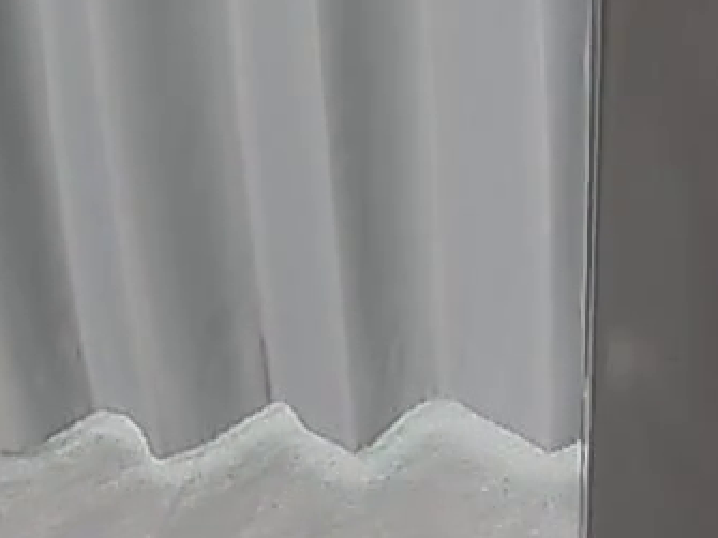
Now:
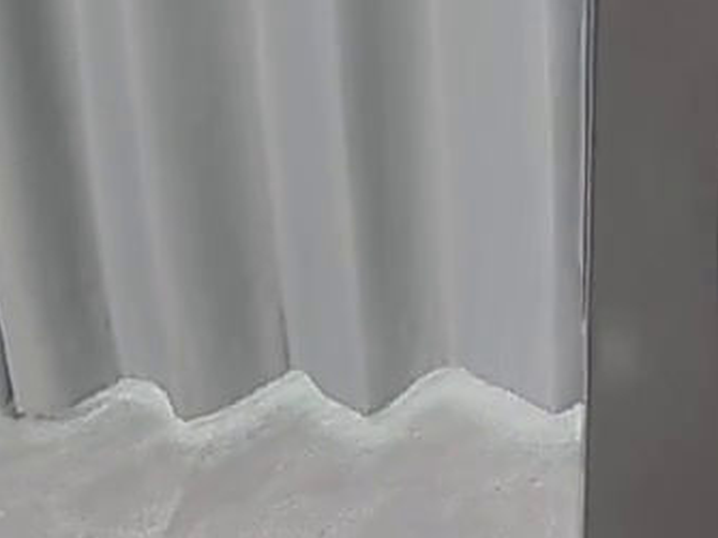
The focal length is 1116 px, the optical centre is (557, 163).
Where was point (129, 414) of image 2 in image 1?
[102, 450]
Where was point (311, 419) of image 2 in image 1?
[294, 455]
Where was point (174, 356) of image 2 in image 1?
[148, 390]
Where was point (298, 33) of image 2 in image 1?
[279, 49]
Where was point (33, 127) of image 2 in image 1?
out of view
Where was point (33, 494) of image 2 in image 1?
out of view
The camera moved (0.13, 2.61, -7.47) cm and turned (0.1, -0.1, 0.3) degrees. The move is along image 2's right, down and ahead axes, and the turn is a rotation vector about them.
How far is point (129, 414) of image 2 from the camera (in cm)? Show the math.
In image 1: (102, 450)
Lens distortion: too large to triangulate
Depth by eye ≈ 122.4 cm
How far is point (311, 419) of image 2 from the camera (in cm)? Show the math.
In image 1: (294, 455)
Lens distortion: too large to triangulate
Depth by eye ≈ 122.8 cm
